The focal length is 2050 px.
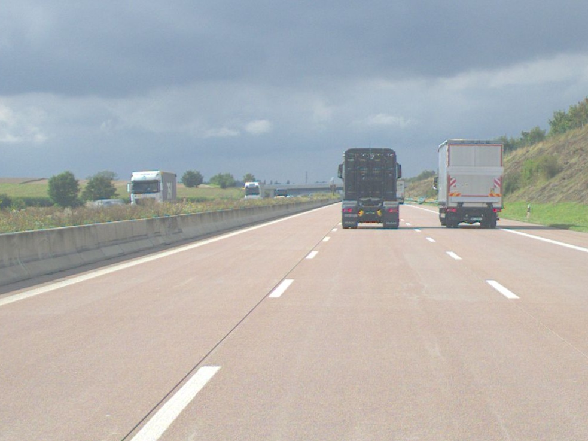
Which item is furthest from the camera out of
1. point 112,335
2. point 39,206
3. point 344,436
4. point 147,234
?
point 147,234

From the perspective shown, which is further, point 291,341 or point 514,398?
point 291,341

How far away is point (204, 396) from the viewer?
15191 millimetres

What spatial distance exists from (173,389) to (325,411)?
6.17 feet

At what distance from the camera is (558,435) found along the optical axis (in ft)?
42.3

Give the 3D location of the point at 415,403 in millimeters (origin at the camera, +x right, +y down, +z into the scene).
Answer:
(877, 1308, 14773)

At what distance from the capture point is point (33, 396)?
15.3m

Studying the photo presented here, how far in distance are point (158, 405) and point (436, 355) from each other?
499 centimetres

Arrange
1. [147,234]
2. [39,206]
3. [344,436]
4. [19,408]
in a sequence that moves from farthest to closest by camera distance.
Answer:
[147,234]
[39,206]
[19,408]
[344,436]

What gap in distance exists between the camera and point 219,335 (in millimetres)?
21487

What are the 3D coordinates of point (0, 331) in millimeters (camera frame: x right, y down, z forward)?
(-3151, 1180, 22186)

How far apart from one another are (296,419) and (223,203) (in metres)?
66.1

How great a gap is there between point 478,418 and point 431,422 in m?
0.38

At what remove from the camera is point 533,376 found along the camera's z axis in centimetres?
1696

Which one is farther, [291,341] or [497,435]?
[291,341]

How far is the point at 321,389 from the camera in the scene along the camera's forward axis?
15.7m

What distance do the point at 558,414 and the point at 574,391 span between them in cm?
169

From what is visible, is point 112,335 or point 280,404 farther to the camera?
point 112,335

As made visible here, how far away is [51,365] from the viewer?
17864mm

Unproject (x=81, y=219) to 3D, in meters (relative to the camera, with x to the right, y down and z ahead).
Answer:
(-4.45, -0.01, 43.24)

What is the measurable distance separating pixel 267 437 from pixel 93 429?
127cm

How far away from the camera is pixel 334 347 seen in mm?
19733

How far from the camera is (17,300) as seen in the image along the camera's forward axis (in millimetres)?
28189
